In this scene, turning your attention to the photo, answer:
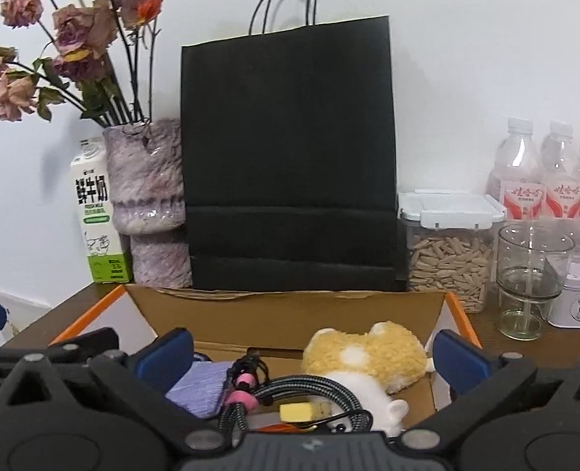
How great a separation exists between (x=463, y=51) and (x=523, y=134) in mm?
135

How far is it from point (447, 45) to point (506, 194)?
0.208 m

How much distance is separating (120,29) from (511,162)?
1.627 feet

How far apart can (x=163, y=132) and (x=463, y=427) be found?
1.547 feet

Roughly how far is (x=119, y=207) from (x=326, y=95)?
31.3 centimetres

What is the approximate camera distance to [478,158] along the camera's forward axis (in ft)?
1.438

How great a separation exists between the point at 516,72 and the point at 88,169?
0.633m

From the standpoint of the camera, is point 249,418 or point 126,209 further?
point 126,209

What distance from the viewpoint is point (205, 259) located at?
18.26 inches

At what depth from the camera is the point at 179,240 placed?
1.665ft

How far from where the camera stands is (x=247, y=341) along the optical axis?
0.361 m

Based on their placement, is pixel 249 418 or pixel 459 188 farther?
pixel 459 188

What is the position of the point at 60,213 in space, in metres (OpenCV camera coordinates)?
(-0.510, -0.050, 0.700)

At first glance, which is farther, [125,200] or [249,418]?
[125,200]

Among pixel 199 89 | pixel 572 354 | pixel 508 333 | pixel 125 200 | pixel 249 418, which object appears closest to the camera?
pixel 249 418

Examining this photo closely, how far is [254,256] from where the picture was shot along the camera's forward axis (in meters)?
0.445

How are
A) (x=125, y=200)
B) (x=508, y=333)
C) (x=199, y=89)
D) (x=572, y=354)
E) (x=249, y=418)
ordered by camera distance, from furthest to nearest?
(x=125, y=200) → (x=199, y=89) → (x=508, y=333) → (x=572, y=354) → (x=249, y=418)

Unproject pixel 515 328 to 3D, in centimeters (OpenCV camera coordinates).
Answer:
(24.6, 10.2, 33.9)

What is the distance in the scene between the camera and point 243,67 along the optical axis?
38.9 centimetres

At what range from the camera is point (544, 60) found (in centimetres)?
36.3

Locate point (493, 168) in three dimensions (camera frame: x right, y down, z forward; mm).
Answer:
(266, -90, 425)

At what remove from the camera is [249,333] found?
14.08 inches

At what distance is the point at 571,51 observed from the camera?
343mm
